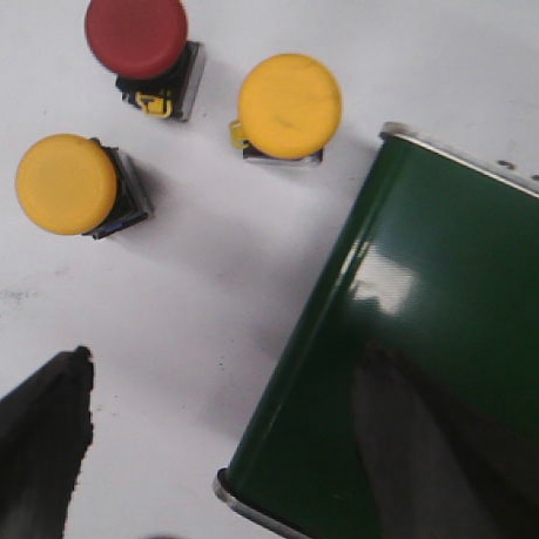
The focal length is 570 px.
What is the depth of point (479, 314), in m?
0.21
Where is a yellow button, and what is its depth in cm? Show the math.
Pixel: (66, 179)
Endpoints: (66, 134), (66, 234)
Apparent size = 234 - 134 = 100 px
True size ≈ 3.7 cm
Distance from the camera = focal length * true size / apparent size = 570 * 3.7 / 100 = 21.1 cm
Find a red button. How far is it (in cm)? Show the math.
Pixel: (136, 38)
Endpoints: (88, 39), (186, 39)
Apparent size = 186 - 88 = 98 px
True size ≈ 3.6 cm
Distance from the camera = focal length * true size / apparent size = 570 * 3.6 / 98 = 20.9 cm
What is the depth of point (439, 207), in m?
0.21
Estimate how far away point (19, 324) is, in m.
0.30
